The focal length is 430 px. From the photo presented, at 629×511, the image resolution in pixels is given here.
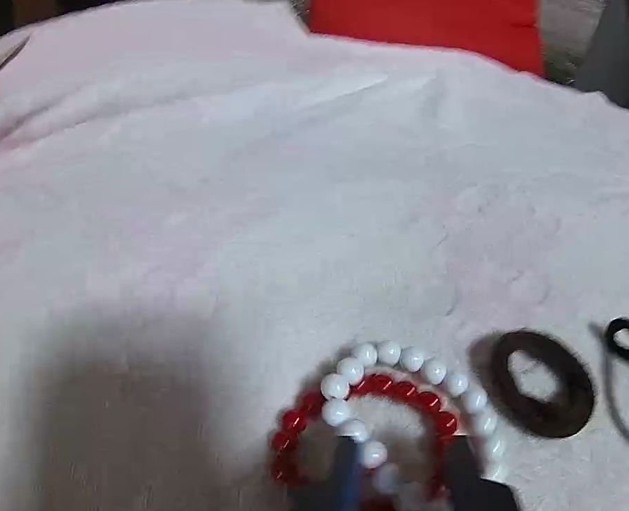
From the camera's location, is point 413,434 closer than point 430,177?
Yes

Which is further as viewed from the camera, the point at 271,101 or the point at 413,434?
the point at 271,101

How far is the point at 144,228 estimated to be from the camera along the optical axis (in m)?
0.21

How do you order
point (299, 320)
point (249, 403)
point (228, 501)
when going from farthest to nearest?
point (299, 320) > point (249, 403) > point (228, 501)

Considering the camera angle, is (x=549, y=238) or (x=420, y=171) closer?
(x=549, y=238)

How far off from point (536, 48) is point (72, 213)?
71.9 cm

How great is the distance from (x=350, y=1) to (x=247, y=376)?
0.62 meters

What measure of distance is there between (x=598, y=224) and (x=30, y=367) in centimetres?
31.9

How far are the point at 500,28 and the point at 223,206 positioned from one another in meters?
0.60

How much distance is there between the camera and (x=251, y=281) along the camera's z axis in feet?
0.61

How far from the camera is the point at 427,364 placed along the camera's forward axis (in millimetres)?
147

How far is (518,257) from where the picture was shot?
19.8cm

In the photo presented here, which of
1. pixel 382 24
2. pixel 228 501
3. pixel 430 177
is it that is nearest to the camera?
pixel 228 501

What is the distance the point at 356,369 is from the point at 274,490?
50mm

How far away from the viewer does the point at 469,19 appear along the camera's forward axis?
0.58 m

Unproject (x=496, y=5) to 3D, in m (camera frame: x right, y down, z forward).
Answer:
(0.270, -0.437, 0.584)

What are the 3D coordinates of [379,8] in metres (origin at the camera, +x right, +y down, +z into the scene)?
(0.078, -0.386, 0.576)

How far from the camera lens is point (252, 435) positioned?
0.14 metres

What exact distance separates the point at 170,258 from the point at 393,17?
21.84 inches

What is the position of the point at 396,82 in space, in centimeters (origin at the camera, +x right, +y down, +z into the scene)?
(7.3, -17.3, 39.5)

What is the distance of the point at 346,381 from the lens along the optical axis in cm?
14.1

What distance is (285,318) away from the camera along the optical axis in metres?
0.17

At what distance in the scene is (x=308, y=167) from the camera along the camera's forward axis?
0.25 m
